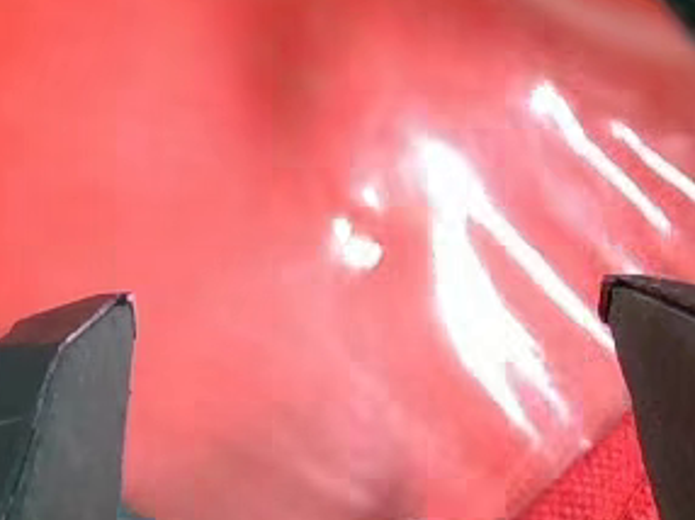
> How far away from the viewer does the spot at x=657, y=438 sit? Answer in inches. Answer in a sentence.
In camera coordinates, the spot at x=657, y=438 has a depth of 3.8 inches.
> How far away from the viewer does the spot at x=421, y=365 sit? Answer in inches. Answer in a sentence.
In camera coordinates, the spot at x=421, y=365 has a depth of 6.1 inches.
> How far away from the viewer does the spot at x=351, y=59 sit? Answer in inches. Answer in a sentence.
In camera coordinates, the spot at x=351, y=59 has a depth of 7.0 inches.
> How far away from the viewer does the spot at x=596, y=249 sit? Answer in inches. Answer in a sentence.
In camera coordinates, the spot at x=596, y=249 has a depth of 7.6 inches.
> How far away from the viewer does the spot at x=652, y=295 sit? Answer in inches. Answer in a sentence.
In camera coordinates, the spot at x=652, y=295 has a depth of 3.9 inches.
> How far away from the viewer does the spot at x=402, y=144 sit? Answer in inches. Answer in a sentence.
In camera coordinates, the spot at x=402, y=144 has a depth of 6.9 inches.
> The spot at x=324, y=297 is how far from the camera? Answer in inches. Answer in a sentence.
Measured from the camera, the spot at x=324, y=297 is 6.0 inches away.
